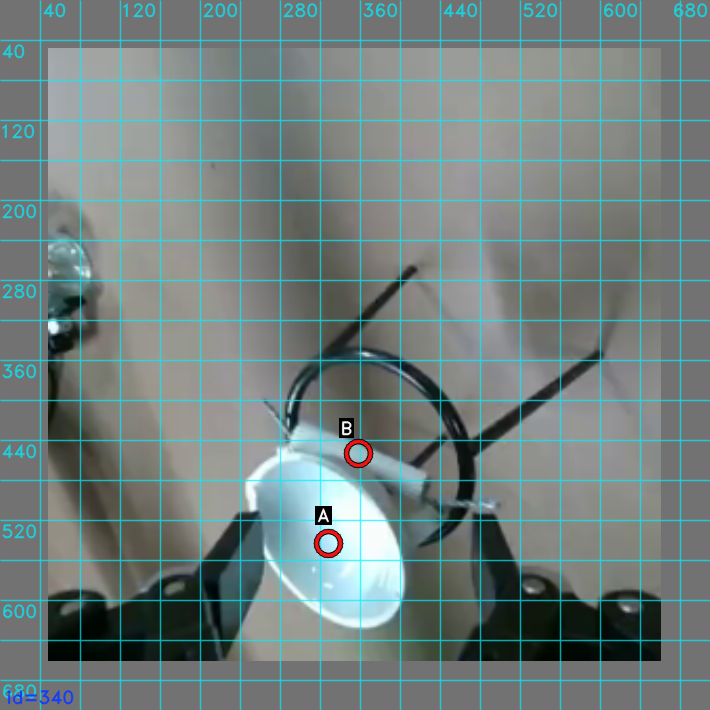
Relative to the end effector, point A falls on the left.
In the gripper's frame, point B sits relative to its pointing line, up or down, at 1.6 centimeters up.
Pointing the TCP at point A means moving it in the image down.
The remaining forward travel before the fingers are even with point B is 2.6 centimeters.
